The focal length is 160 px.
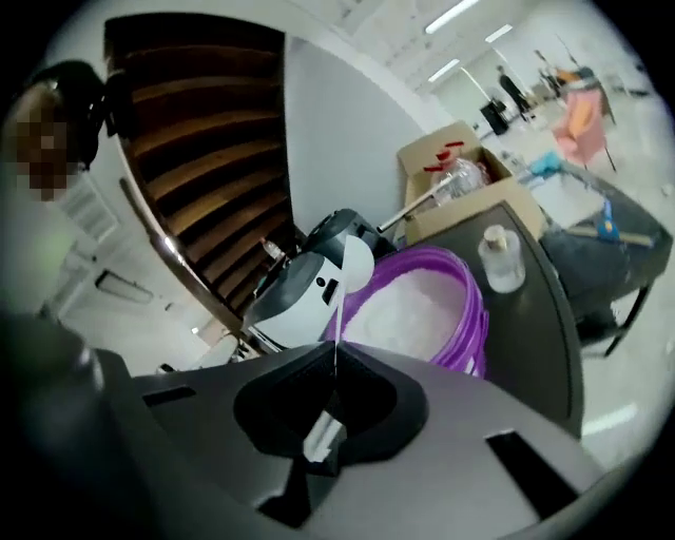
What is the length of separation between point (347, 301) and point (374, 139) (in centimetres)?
131.8

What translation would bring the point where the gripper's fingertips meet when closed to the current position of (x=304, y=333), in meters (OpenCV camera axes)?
(-0.139, 0.250, 0.545)

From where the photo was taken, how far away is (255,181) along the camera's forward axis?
1199 mm

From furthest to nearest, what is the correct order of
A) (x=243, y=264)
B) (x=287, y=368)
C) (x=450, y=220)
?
1. (x=243, y=264)
2. (x=450, y=220)
3. (x=287, y=368)

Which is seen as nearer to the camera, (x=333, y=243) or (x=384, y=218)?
(x=333, y=243)

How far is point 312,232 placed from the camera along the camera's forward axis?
1251mm

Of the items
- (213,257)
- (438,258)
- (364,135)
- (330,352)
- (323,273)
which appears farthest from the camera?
(213,257)

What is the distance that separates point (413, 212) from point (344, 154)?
0.879 meters

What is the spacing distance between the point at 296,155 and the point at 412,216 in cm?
125.3

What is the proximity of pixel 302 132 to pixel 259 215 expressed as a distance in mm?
851

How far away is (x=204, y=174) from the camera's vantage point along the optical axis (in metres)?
0.759

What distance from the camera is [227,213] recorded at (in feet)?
3.811

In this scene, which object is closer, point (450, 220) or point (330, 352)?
point (330, 352)

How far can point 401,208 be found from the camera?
1.321 metres

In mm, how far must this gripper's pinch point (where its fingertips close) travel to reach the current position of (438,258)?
144

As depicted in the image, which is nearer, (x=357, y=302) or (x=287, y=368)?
(x=287, y=368)

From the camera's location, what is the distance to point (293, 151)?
1283mm

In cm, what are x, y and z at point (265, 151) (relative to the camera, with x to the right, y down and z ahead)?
(-60.8, -94.6, 110.2)

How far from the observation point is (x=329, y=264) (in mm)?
876

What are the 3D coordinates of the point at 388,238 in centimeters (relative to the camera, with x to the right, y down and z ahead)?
(49.5, -24.9, 150.7)

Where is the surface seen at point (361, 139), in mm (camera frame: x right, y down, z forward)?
(182, -978, 1058)

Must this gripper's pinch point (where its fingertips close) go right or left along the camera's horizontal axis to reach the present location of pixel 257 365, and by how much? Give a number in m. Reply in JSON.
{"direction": "left", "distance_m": 0.032}

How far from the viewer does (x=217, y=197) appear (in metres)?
0.963

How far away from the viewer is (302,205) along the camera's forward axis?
5.602 ft

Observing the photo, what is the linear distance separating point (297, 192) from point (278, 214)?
1.163 feet

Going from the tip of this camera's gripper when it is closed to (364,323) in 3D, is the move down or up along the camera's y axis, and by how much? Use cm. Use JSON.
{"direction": "down", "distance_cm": 2.8}

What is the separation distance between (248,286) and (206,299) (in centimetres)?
51.5
